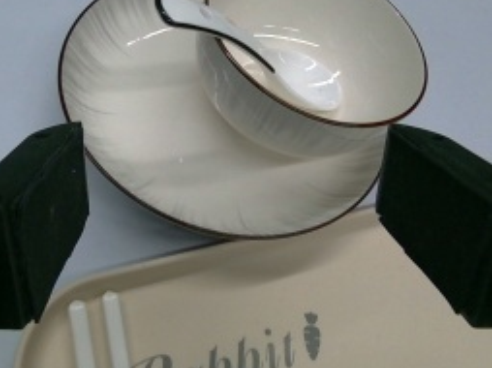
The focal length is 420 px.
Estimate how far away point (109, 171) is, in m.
0.193
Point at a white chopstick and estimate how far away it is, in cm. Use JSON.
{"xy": [78, 308], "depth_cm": 17.2}
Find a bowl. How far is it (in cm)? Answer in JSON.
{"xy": [308, 8], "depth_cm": 24.3}
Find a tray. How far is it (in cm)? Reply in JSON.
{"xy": [314, 306], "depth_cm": 20.0}
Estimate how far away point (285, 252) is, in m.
0.209
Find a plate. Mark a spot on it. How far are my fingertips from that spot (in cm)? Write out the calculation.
Where the fingertips would meet: at (244, 156), depth ≈ 11.2 cm
Plate: at (231, 190), depth ≈ 22.0 cm
Forward = object depth - fingertip depth = 22.0 - 11.2 = 10.8 cm
Right of the fingertips ≈ 0.3 cm
Down from the fingertips ≈ 2.0 cm
Distance = √(forward² + right² + down²) = √(10.8² + 0.3² + 2.0²) = 11.0 cm
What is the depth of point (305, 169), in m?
0.235
